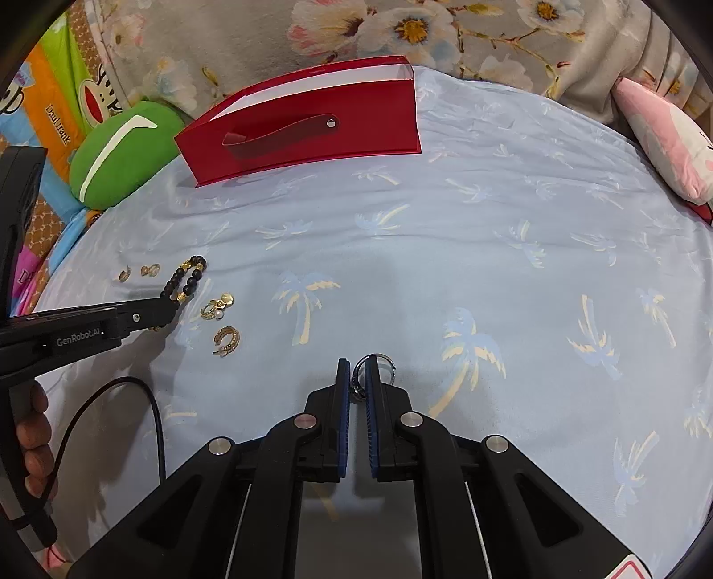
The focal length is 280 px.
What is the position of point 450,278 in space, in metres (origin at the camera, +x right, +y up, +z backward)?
(0.055, 0.013, -0.159)

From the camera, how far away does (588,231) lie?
0.171 m

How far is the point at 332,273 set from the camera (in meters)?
0.175

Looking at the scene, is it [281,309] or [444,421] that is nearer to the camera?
[444,421]

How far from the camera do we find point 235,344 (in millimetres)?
152

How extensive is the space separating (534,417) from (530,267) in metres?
0.099

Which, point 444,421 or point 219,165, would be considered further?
point 219,165

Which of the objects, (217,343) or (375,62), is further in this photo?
(375,62)

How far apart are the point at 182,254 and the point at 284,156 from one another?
174 millimetres

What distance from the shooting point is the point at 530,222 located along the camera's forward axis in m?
0.185

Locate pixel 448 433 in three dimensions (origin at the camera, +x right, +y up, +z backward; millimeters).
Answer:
(26, -39, -70)

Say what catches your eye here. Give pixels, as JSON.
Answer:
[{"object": "black cable", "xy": [157, 418]}, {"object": "silver ring", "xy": [379, 363]}, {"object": "bracelet", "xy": [189, 276]}]

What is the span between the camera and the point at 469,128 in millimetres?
327

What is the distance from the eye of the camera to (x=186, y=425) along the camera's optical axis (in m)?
0.121

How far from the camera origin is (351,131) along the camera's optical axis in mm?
272

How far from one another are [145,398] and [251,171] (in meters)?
0.301

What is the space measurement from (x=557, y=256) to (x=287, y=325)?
18.9cm

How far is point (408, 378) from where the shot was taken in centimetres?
12.6
